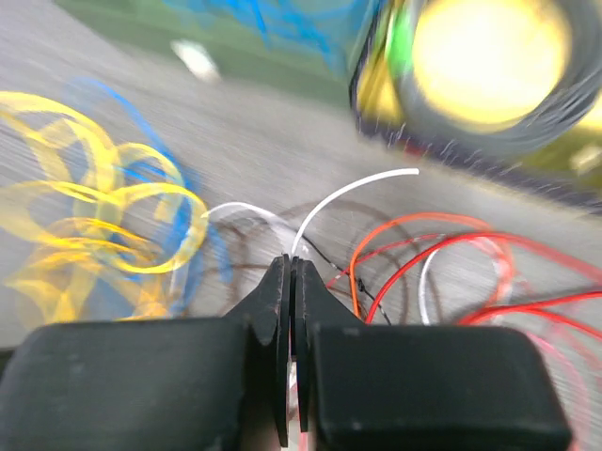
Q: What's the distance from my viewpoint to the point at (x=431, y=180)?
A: Approx. 23.5 cm
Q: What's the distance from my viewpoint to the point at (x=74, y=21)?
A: Approx. 29.0 cm
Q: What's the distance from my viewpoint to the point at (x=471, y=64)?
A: Approx. 23.0 cm
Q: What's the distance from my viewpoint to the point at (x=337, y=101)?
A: Approx. 20.7 cm
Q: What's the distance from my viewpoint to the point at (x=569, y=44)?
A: Approx. 21.0 cm
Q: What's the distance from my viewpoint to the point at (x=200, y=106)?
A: Approx. 26.7 cm
